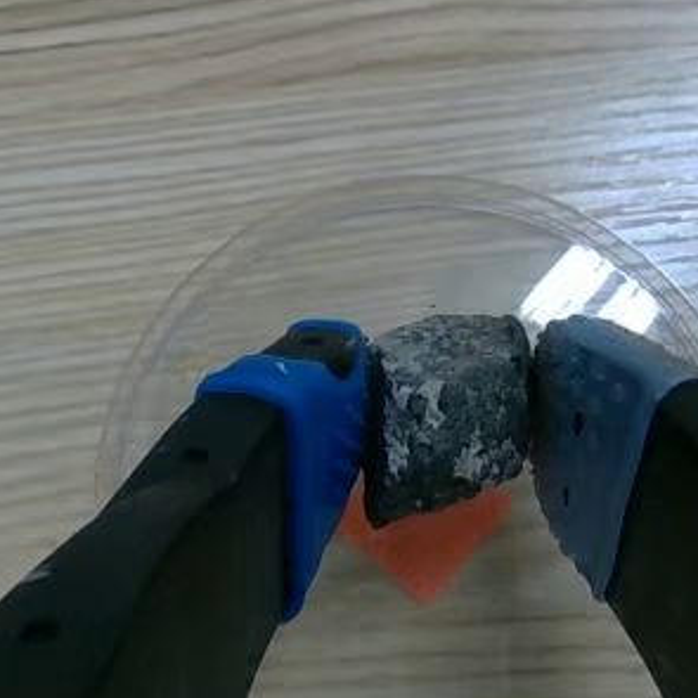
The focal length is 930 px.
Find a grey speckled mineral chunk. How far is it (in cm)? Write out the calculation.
Position in the image: (450, 427)
Edge pixels: (448, 315), (448, 505)
Apparent span = 505 - 315 = 190 px
Physical span ≈ 3.0 cm
Distance = focal length × physical span / apparent span = 930 × 3.0 / 190 = 14.7 cm
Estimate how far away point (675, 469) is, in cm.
11.0
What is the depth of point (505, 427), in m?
0.143
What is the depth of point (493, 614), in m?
0.134
